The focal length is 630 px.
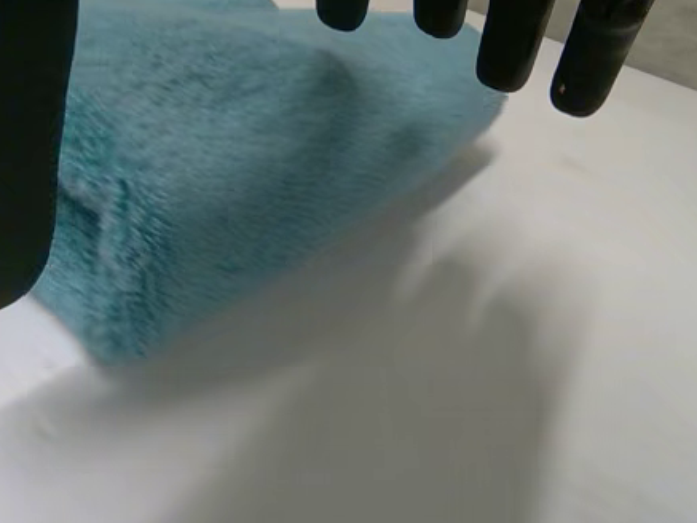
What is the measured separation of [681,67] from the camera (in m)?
0.582

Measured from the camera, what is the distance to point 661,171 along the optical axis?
17.55 inches

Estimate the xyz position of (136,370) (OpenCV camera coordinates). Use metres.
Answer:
(-0.088, 0.045, 0.260)

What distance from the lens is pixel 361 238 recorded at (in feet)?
1.135

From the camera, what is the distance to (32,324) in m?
0.271

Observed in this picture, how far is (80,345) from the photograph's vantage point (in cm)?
26.4

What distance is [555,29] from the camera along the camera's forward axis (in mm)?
619

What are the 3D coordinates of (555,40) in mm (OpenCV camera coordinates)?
(206, -220, 622)

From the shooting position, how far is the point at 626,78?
56.7cm

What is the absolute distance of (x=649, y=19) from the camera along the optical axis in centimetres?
58.0

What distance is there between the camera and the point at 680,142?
1.595 feet
